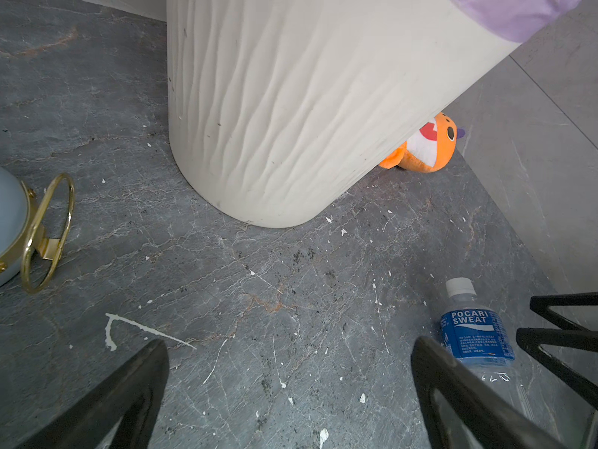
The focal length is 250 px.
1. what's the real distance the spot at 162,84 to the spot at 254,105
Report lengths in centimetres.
22.4cm
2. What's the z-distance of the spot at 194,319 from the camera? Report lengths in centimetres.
20.9cm
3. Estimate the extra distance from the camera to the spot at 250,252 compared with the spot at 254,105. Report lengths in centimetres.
10.7cm
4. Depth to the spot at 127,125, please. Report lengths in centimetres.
25.3cm
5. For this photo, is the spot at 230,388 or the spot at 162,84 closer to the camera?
the spot at 230,388
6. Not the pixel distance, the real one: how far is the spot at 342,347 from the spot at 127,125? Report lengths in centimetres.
30.9cm
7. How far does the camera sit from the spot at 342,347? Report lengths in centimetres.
26.2cm
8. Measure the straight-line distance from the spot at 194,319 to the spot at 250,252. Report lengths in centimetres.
7.8cm
